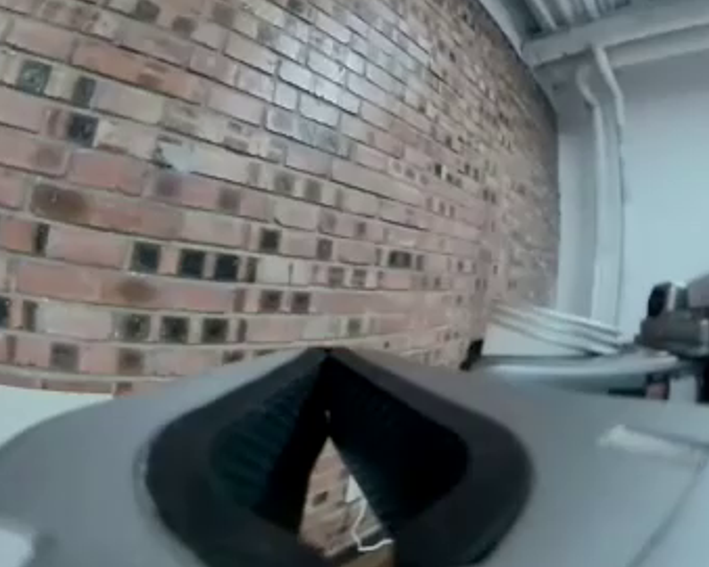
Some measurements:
The surface at (281, 365) appears at a camera distance of 10.6 cm.
Measured from the camera, the surface at (590, 310) sits behind the surface at (576, 40) by 75.3 cm.
The estimated depth of the surface at (84, 388) from the camera is 38.9 cm.
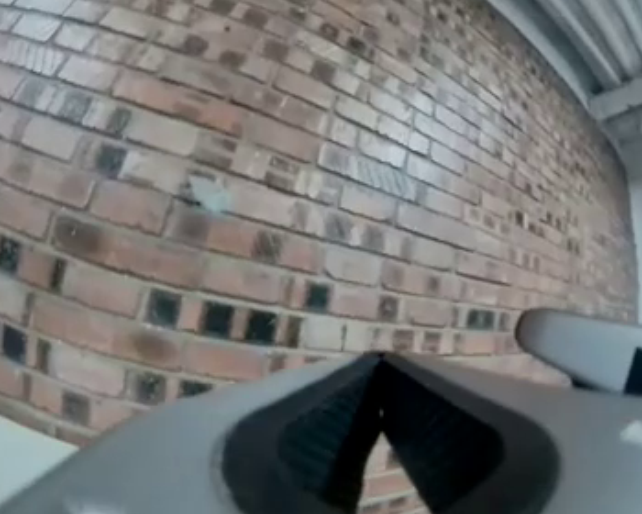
The surface at (450, 149) appears at a camera distance of 54.9 cm.
Measured from the camera, the surface at (598, 173) sits behind the surface at (233, 314) by 56.2 cm.
The estimated depth of the surface at (481, 248) from the camera is 56.6 cm.
